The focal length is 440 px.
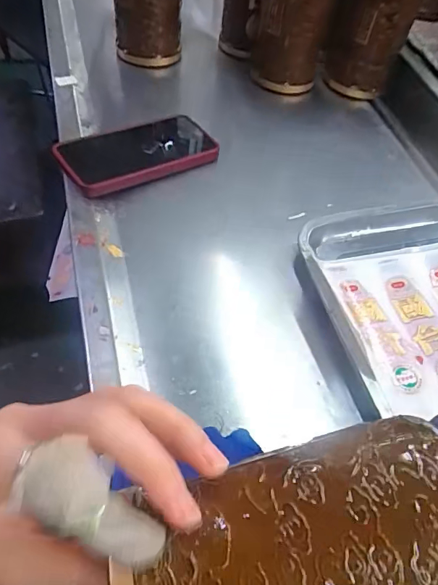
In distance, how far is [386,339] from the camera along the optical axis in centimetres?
38.3

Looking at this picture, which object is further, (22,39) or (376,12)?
(22,39)

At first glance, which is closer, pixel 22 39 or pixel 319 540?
pixel 319 540

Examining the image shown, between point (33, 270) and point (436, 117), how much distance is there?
0.940 metres

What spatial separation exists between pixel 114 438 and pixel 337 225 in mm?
357

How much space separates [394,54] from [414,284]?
38.4 cm

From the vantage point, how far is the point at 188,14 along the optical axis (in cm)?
72.5

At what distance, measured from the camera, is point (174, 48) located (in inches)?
26.42

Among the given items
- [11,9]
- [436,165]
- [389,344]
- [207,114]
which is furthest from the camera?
[11,9]

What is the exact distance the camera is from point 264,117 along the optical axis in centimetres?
68.8

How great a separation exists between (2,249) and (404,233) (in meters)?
0.978

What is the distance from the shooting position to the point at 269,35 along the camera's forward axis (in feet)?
2.094

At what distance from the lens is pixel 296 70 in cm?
67.0

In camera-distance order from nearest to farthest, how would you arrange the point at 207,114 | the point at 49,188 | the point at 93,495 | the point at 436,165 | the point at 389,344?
the point at 93,495
the point at 389,344
the point at 436,165
the point at 207,114
the point at 49,188

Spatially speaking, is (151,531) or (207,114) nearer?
(151,531)

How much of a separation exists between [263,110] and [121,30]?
21.6 centimetres

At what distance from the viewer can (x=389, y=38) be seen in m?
0.637

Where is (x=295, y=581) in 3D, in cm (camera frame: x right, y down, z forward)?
(2.8, 10.5, 14.5)

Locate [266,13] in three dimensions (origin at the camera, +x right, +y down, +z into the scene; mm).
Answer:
(61, -348, 641)

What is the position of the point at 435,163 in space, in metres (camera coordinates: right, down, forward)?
(0.270, -0.153, 0.584)

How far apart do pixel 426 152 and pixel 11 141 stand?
1032mm

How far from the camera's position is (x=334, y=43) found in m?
0.648

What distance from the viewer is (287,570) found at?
0.147 m
